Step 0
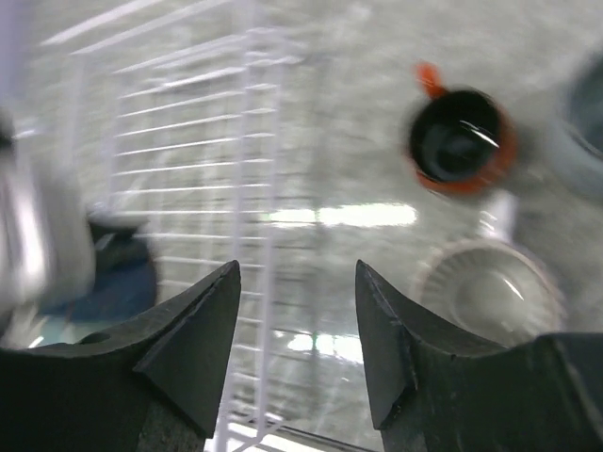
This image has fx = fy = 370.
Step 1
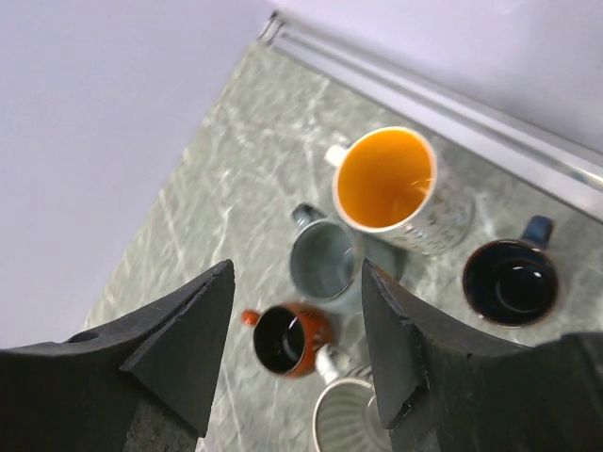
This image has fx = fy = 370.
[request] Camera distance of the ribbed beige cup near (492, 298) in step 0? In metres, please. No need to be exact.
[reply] 0.30 meters
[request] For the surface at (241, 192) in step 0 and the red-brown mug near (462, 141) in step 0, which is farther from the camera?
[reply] The surface at (241, 192) in step 0
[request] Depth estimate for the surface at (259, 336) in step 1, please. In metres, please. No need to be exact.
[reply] 0.42 meters
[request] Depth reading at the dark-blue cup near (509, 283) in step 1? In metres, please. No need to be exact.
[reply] 0.31 meters
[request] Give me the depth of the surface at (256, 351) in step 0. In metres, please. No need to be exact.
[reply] 0.40 meters
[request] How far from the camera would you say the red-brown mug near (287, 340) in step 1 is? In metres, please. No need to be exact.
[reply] 0.44 meters
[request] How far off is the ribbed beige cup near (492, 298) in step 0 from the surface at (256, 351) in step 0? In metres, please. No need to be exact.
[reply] 0.24 meters
